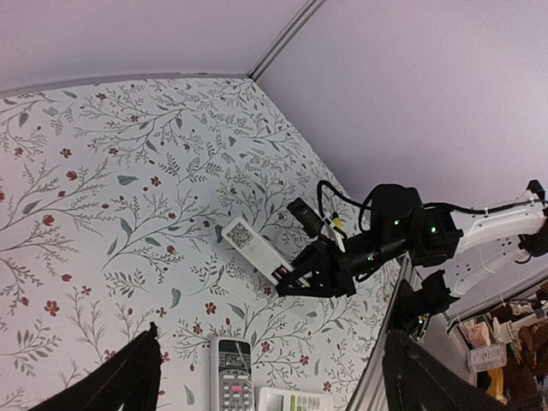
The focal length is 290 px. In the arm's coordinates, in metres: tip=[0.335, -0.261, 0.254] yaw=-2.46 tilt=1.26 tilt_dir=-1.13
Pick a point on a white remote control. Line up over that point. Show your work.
White remote control: at (231, 353)
Going straight down, the gripper lands at: (126, 379)
Error right in the picture ≈ 0.117 m
Error up in the picture ≈ 0.055 m
Picture right, in the arm's axes = (cos(yaw), sin(yaw)) = (cos(-2.46), sin(-2.46)) = (-0.777, -0.630)
Picture up, in the arm's axes = (-sin(yaw), cos(yaw)) = (0.630, -0.777)
Move = error right × picture right + error up × picture up = 0.117 × (-0.777, -0.630) + 0.055 × (0.630, -0.777) = (-0.056, -0.116) m
Goal = tip + move = (0.335, -0.261) + (-0.056, -0.116) = (0.279, -0.377) m
Length of the move = √((-0.056)² + (-0.116)²) = 0.129 m
Lined up before the move (within 0.02 m)? 0.129 ≥ 0.02, so no
